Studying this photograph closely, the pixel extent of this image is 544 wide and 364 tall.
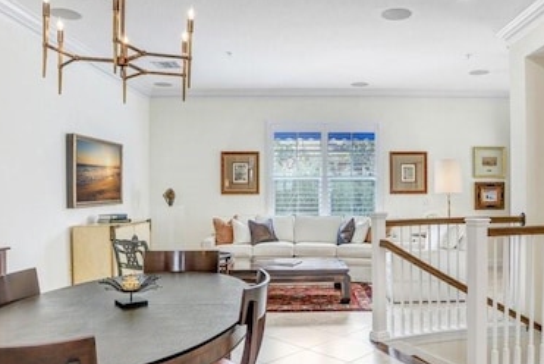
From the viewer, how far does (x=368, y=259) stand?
6.15 m

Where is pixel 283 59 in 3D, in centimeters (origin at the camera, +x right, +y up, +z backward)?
(16, 143, -575)

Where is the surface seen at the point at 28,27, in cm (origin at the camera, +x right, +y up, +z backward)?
(-207, 134, -456)

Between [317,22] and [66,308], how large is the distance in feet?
10.8

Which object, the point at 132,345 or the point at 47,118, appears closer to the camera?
the point at 132,345

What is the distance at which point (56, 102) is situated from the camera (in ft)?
16.9

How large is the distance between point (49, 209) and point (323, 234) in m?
3.49

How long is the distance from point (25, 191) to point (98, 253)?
116cm

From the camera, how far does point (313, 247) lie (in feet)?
21.3

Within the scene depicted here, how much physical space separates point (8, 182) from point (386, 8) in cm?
345

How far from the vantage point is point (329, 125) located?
758cm

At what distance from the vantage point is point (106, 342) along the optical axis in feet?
5.43

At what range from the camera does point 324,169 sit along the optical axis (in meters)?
7.56

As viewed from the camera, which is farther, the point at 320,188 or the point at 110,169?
the point at 320,188

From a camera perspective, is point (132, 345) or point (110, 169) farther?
point (110, 169)

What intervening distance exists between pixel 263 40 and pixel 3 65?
2.25m

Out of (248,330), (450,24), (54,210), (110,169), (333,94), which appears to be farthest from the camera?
(333,94)

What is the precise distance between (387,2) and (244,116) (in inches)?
161

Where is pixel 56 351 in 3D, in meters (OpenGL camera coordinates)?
(-0.52, -0.42, -1.28)

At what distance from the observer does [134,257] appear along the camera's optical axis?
16.2 feet

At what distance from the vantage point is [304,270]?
17.2ft

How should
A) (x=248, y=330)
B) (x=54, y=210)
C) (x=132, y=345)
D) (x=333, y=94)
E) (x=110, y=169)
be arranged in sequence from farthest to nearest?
(x=333, y=94) → (x=110, y=169) → (x=54, y=210) → (x=248, y=330) → (x=132, y=345)

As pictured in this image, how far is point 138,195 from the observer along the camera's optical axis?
24.3ft
